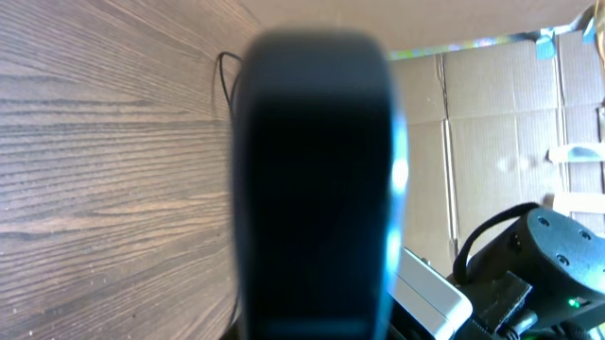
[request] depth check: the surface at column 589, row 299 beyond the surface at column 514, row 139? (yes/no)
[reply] no
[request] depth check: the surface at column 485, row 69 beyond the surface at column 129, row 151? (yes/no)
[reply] yes
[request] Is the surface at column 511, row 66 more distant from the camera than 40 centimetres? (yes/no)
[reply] yes
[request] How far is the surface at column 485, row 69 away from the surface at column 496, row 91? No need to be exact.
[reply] 7 centimetres
